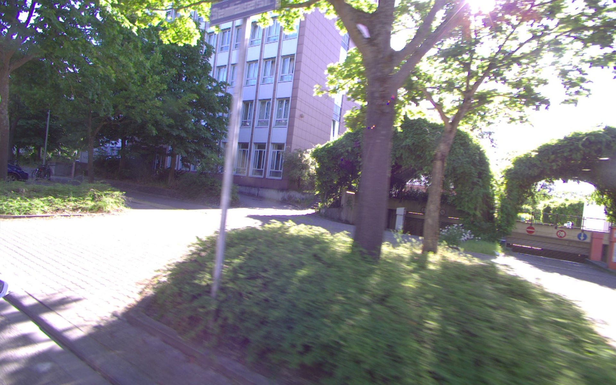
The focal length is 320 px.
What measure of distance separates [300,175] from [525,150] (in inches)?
530

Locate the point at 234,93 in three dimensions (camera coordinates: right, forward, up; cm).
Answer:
(-66, 278, 91)

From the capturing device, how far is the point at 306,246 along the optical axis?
4.41 m

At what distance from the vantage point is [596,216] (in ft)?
89.8

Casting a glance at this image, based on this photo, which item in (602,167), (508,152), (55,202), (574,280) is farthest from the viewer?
(602,167)

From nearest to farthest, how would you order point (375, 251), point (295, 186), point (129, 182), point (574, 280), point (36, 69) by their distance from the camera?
point (375, 251) → point (574, 280) → point (36, 69) → point (129, 182) → point (295, 186)

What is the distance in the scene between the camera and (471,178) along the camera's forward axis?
14375 mm

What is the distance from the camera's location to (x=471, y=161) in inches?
569

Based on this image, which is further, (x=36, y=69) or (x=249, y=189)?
(x=249, y=189)

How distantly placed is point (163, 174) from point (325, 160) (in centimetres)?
1283

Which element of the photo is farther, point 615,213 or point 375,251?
point 615,213

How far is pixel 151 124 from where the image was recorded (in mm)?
16864

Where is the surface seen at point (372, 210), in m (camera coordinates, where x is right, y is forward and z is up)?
(0.77, 3.92, -0.11)

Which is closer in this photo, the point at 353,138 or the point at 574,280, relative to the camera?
the point at 574,280

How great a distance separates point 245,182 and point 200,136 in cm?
818

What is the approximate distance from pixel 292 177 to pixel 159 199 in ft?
28.3

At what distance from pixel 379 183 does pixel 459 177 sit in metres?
12.4

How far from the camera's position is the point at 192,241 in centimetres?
687

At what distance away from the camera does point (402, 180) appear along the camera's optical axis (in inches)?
1217

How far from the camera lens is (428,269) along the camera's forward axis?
4.39m

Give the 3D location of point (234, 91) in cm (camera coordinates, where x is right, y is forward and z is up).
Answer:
(-65, 277, 92)

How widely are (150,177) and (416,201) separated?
23544 millimetres

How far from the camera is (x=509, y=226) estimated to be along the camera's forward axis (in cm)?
1390
